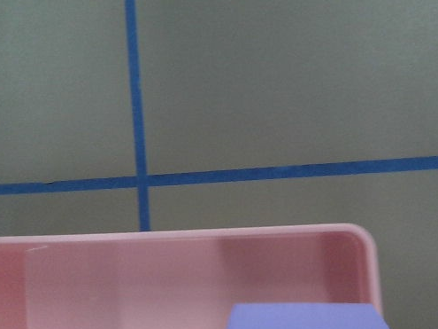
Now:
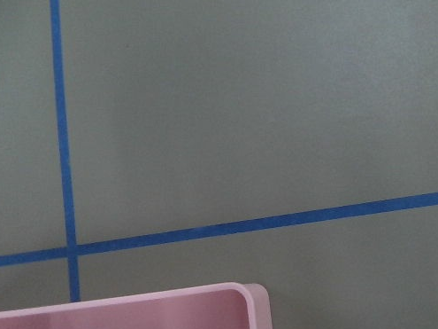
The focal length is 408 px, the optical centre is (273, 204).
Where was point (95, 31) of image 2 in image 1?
out of view
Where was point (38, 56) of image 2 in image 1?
out of view
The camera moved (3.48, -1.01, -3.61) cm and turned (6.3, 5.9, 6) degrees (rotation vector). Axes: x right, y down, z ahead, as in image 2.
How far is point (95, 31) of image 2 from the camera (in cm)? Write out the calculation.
Same point in image 1: out of view, so can't triangulate
Depth by eye ~ 40.1 cm
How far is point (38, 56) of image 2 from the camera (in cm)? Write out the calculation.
Same point in image 1: out of view, so can't triangulate
Depth by eye ~ 40.9 cm
